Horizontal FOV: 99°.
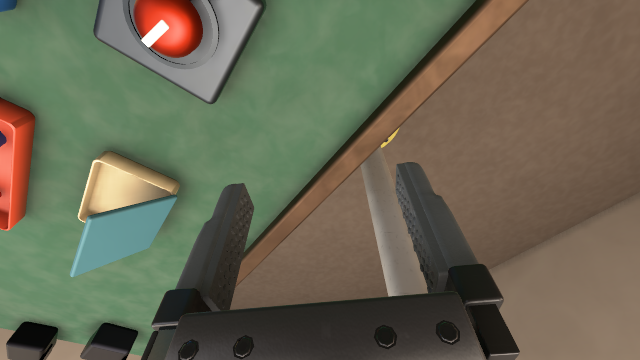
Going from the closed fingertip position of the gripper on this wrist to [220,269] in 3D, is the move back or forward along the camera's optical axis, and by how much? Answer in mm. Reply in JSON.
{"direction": "back", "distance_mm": 36}

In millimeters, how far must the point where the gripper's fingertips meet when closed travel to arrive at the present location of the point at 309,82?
242

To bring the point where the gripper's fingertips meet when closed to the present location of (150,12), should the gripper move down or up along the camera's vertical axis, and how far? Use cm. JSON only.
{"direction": "up", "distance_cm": 14.8}

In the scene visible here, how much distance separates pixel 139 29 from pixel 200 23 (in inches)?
2.08

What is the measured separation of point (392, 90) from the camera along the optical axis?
0.346 metres

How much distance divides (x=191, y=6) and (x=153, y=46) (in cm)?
5.1

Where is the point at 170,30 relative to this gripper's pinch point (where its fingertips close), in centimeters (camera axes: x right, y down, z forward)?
(-13.4, -13.7, 11.7)

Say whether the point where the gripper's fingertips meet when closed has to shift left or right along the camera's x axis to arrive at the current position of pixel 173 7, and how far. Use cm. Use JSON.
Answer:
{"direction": "left", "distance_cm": 12.7}

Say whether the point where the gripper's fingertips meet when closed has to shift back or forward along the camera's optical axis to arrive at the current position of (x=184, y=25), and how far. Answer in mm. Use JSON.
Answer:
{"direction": "forward", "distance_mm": 117}

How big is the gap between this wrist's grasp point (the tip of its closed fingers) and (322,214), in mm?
1592

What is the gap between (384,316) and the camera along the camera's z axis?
62 millimetres

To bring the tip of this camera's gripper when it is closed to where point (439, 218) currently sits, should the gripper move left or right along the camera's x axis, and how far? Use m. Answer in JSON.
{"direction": "right", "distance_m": 0.040}

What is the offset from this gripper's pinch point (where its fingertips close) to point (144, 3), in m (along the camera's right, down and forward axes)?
(-0.151, -0.154, 0.106)

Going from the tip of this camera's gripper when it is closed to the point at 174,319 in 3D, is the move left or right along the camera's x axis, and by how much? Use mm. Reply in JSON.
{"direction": "left", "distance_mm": 41}

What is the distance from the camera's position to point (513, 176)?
153.7 centimetres

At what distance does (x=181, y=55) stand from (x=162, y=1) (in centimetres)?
4.5

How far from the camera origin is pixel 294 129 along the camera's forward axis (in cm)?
37.9

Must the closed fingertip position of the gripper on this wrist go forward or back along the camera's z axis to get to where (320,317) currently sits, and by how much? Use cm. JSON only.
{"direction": "back", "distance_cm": 6.6}

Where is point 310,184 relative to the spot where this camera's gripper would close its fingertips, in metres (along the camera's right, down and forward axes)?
(-0.015, 0.004, 0.294)

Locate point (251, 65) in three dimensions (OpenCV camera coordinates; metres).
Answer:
(-0.081, -0.135, 0.325)
